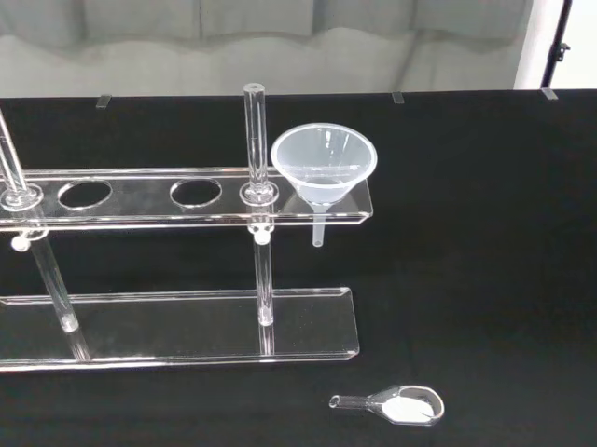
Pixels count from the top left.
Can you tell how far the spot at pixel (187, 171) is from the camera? 0.526 meters
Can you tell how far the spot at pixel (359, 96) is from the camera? 1.048 meters
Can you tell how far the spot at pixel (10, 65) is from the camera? 1.264 meters
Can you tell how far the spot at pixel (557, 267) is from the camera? 0.703 meters
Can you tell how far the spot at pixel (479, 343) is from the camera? 0.612 meters
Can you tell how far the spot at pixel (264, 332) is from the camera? 0.616 meters
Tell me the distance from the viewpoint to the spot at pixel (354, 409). 0.548 meters
